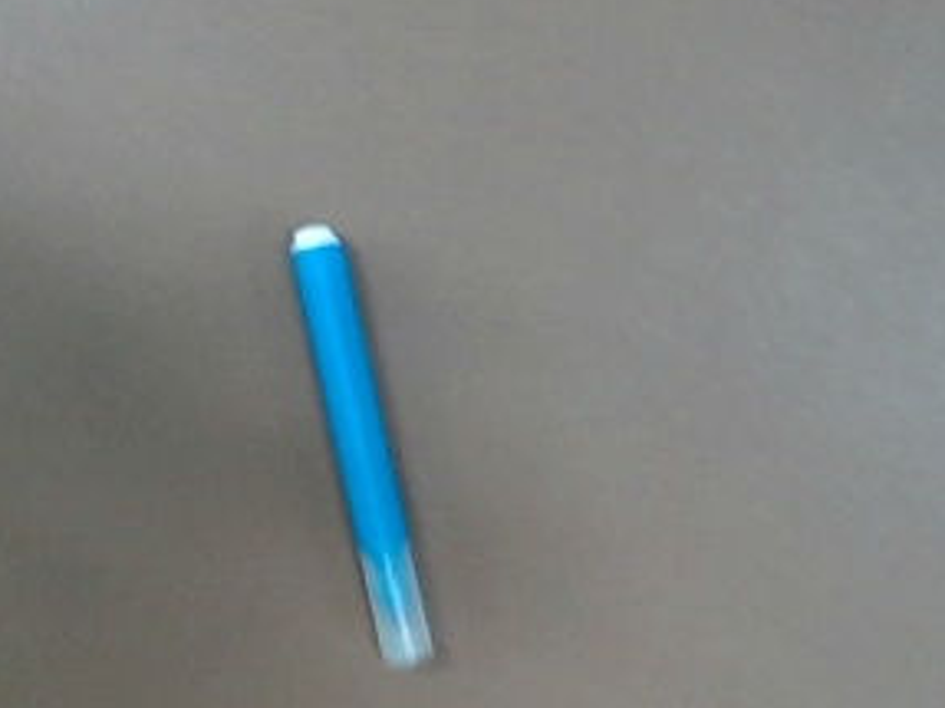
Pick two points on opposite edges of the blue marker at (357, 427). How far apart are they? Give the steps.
Real size ≈ 13.6 cm
Edges: (312, 225), (410, 665)
Size in pixels = √((410 − 312)² + (665 − 225)²) = 451 px
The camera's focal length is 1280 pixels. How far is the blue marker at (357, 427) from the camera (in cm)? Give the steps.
Depth = focal length × real size ÷ size in pixels = 1280 × 13.6 ÷ 451 = 38.6 cm
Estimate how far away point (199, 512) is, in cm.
39.9
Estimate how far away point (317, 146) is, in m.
0.388
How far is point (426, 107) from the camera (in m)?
0.383
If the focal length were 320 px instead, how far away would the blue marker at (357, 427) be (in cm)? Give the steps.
Depth = focal length × real size ÷ size in pixels = 320 × 13.6 ÷ 451 = 9.6 cm
